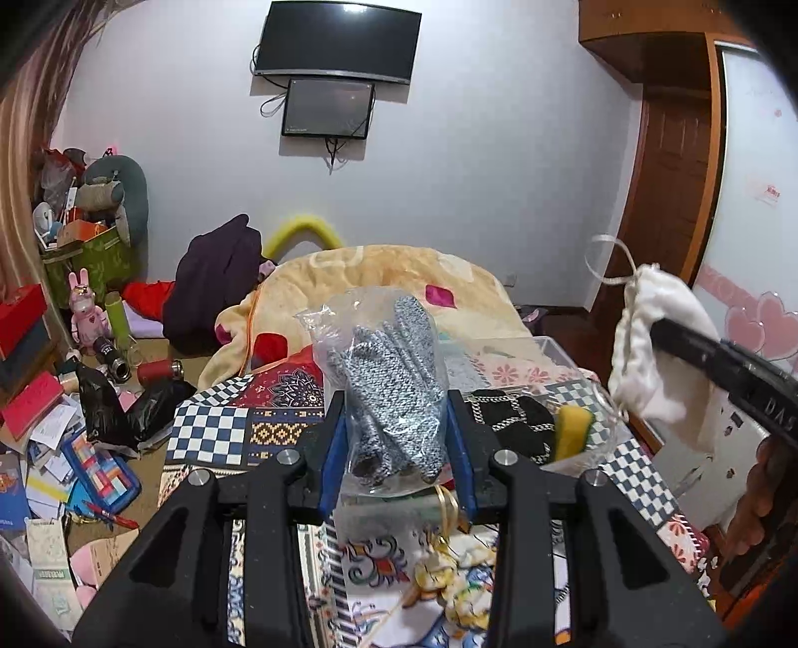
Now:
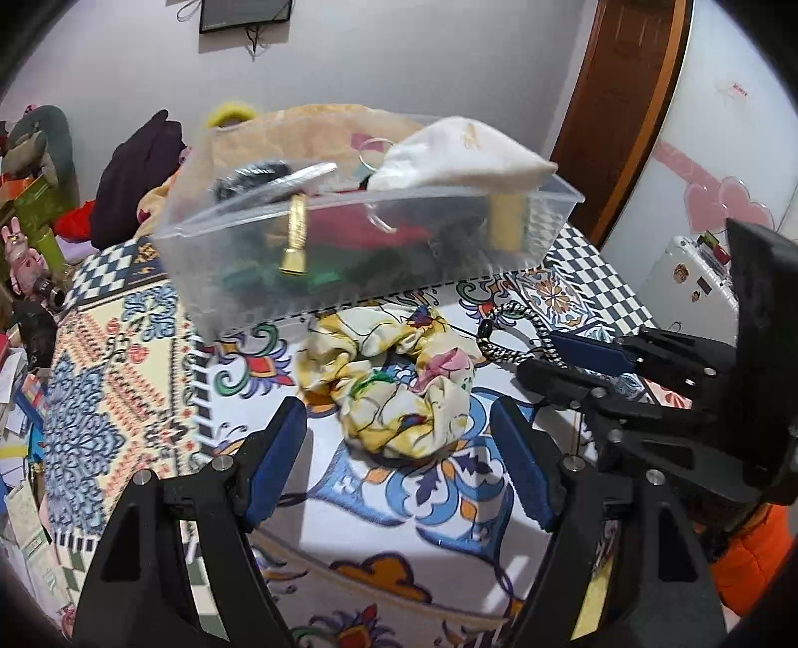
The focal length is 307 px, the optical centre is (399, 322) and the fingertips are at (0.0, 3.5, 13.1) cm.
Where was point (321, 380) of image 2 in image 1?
[434, 586]
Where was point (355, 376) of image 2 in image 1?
[457, 585]
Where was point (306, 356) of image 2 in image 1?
[425, 570]
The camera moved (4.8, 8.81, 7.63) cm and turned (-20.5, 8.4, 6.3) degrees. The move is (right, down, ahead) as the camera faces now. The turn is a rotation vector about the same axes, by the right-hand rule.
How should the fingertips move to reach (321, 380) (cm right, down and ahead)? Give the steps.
Same point in image 1: (434, 586)
Lens distortion: too large to triangulate
Estimated depth ≈ 13.0 cm
Right of the camera ≈ -3.4 cm
Down from the camera ≈ 2.6 cm
Offset = (right, down, depth) - fingertips = (-3.4, 2.6, 13.0) - (0.0, 3.5, 13.1) = (-3.4, -0.9, -0.1) cm
Between the fingers? maybe
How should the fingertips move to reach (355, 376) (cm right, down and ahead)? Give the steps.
Same point in image 1: (457, 585)
Lens distortion: too large to triangulate
Estimated depth ≈ 12.8 cm
Right of the camera = (x - centre x) × depth / focal length = (355 - 399) × 12.8 / 307 = -1.8 cm
Down from the camera = (y - centre y) × depth / focal length = (376 - 322) × 12.8 / 307 = 2.3 cm
Offset = (right, down, depth) - fingertips = (-1.8, 2.3, 12.8) - (0.0, 3.5, 13.1) = (-1.8, -1.2, -0.3) cm
Between the fingers? maybe
